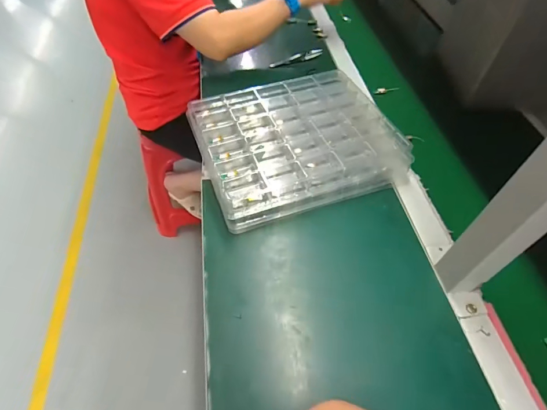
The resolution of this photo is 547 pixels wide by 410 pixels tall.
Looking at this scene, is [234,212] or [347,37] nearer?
[234,212]

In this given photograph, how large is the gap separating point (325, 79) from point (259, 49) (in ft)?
1.008

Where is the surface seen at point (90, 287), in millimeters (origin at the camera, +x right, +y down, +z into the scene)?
(-615, 278, 1143)

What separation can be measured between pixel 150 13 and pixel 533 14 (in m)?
0.673

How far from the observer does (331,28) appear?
0.832 metres

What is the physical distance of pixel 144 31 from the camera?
28.05 inches

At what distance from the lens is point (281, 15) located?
0.683 metres

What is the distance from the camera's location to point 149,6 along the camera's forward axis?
64.9 cm

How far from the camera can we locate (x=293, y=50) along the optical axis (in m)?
0.851

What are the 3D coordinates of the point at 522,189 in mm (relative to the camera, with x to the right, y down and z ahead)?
(222, -14, 295)

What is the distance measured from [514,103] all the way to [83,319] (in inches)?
49.87

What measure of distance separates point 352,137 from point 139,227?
100.5 cm

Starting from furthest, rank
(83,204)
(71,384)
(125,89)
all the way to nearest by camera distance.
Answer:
(83,204), (71,384), (125,89)

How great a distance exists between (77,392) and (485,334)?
3.470ft

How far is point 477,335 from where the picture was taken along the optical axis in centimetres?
39.2

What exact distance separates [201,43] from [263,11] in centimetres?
13.6

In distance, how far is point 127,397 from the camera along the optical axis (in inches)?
37.94

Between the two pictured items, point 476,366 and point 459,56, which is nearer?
point 476,366

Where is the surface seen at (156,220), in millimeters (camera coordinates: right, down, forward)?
(-434, 57, 1260)

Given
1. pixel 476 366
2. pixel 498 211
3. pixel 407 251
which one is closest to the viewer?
pixel 498 211

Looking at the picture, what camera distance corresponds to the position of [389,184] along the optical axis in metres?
0.525

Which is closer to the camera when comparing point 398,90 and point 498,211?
point 498,211

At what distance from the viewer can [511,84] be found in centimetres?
59.1
